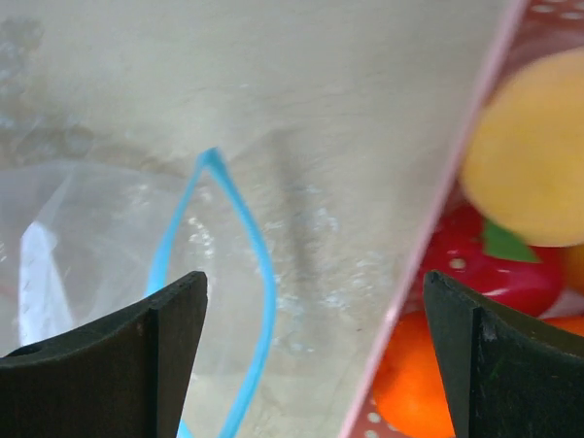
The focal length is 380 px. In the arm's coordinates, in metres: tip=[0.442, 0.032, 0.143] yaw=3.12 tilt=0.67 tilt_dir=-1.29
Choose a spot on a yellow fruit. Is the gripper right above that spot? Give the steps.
Yellow fruit: at (540, 172)
Spot straight below the gripper: (358, 214)
Offset right in the picture ~ 0.082 m
Offset up in the picture ~ 0.040 m
Picture right, in the arm's axes = (cos(yaw), sin(yaw)) = (cos(3.12), sin(3.12)) = (-1.000, 0.022)
Picture up, in the arm's axes = (-sin(yaw), cos(yaw)) = (-0.022, -1.000)
Move = offset right * picture right + offset up * picture up = 0.082 * (-1.000, 0.022) + 0.040 * (-0.022, -1.000) = (-0.083, -0.038) m
Goal = tip + move = (0.442, 0.032) + (-0.083, -0.038) = (0.359, -0.006) m
Distance to move = sqrt((-0.083)**2 + (-0.038)**2) = 0.091 m
Lined up (within 0.02 m)? 0.091 >= 0.02, so no
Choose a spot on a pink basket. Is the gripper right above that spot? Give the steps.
Pink basket: at (536, 28)
Spot straight below the gripper: (358, 214)
Offset right in the picture ~ 0.100 m
Offset up in the picture ~ 0.112 m
Picture right, in the arm's axes = (cos(yaw), sin(yaw)) = (cos(3.12), sin(3.12)) = (-1.000, 0.022)
Picture up, in the arm's axes = (-sin(yaw), cos(yaw)) = (-0.022, -1.000)
Move = offset right * picture right + offset up * picture up = 0.100 * (-1.000, 0.022) + 0.112 * (-0.022, -1.000) = (-0.102, -0.110) m
Goal = tip + move = (0.442, 0.032) + (-0.102, -0.110) = (0.340, -0.078) m
Distance to move = sqrt((-0.102)**2 + (-0.110)**2) = 0.150 m
Lined up (within 0.02 m)? 0.150 >= 0.02, so no
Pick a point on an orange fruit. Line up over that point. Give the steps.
Orange fruit: at (409, 392)
Spot straight below the gripper: (358, 214)
Offset right in the picture ~ 0.041 m
Offset up in the picture ~ -0.090 m
Picture right, in the arm's axes = (cos(yaw), sin(yaw)) = (cos(3.12), sin(3.12)) = (-1.000, 0.022)
Picture up, in the arm's axes = (-sin(yaw), cos(yaw)) = (-0.022, -1.000)
Move = offset right * picture right + offset up * picture up = 0.041 * (-1.000, 0.022) + (-0.090) * (-0.022, -1.000) = (-0.039, 0.091) m
Goal = tip + move = (0.442, 0.032) + (-0.039, 0.091) = (0.403, 0.123) m
Distance to move = sqrt((-0.039)**2 + 0.091**2) = 0.099 m
Lined up before moving (within 0.02 m)? 0.099 >= 0.02, so no
